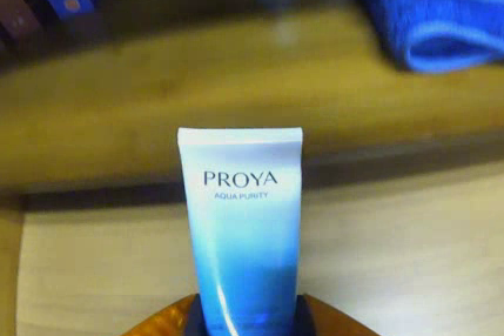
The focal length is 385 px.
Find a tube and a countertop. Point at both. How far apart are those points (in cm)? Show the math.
Tube: at (244, 247), depth ≈ 12.0 cm
Countertop: at (152, 87), depth ≈ 23.9 cm
Offset in the image plane ≈ 10.4 cm
Depth offset = 23.9 - 12.0 = 11.9 cm
Straight-line distance = sqrt(offset in the image plane^2 + depth offset^2) = sqrt(10.4^2 + 11.9^2) = 15.8 cm
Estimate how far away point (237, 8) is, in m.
0.27
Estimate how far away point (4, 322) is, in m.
0.25
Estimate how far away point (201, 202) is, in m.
0.12
